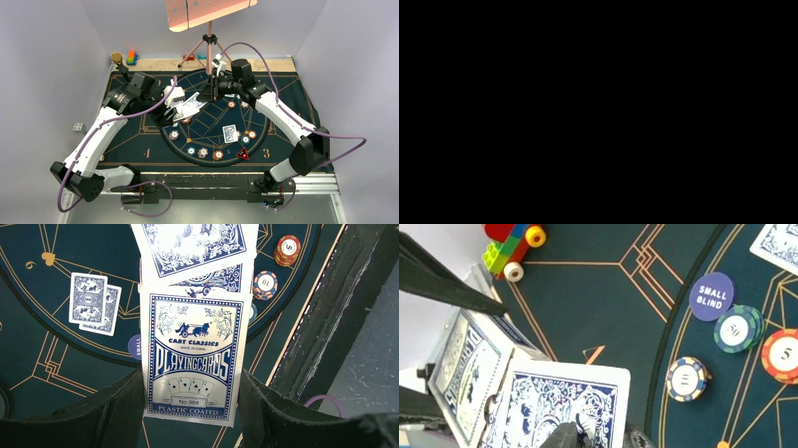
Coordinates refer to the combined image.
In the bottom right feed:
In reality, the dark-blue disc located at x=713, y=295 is 5 cm wide.
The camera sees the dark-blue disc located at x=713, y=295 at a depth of 41 cm.
